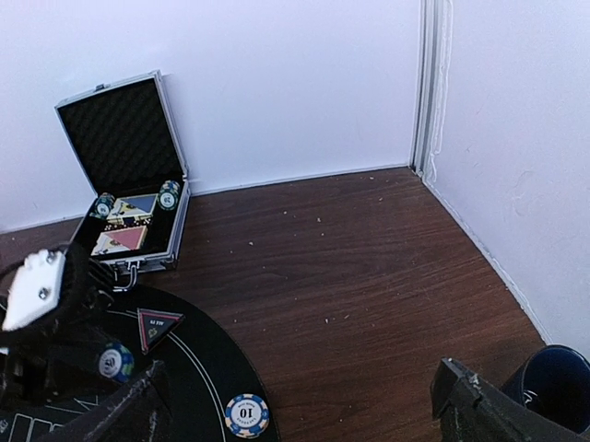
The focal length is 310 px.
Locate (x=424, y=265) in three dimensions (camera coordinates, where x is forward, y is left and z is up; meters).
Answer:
(0.399, -0.170, -0.064)

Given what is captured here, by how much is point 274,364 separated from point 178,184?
379mm

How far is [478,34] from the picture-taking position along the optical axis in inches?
14.77

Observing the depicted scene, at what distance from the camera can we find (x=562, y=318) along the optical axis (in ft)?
0.998

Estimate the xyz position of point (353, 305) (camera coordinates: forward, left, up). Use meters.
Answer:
(0.359, -0.064, -0.103)

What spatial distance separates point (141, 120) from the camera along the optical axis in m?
0.467

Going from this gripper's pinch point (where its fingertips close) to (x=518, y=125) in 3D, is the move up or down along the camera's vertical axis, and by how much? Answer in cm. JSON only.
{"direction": "up", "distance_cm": 18.6}

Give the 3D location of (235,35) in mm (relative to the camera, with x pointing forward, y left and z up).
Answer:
(447, 105, 301)

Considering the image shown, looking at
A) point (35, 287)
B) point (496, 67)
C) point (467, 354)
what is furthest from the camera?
point (496, 67)

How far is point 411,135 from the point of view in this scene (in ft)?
2.004

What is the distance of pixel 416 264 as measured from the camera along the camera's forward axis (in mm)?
402

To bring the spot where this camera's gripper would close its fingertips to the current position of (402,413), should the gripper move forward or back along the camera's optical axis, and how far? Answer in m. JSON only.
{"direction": "forward", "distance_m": 0.155}

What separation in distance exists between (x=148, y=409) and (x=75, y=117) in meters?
0.550

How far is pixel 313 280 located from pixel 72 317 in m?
0.299

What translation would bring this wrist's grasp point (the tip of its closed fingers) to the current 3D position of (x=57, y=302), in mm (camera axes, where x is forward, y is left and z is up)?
(34, 129, 10)

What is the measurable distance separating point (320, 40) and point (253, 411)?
21.13 inches

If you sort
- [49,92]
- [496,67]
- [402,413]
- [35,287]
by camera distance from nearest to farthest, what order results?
[35,287]
[402,413]
[496,67]
[49,92]

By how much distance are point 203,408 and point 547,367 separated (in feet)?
1.095

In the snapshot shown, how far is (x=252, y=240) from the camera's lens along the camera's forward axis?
463mm

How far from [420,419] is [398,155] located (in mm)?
520

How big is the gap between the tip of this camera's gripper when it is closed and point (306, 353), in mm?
237

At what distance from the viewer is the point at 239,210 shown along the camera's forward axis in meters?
0.527

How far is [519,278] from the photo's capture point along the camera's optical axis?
0.398 meters

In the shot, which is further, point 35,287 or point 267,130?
point 267,130

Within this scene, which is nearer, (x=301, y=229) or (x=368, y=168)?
(x=301, y=229)

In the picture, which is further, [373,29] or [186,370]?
[373,29]

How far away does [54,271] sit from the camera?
0.134m
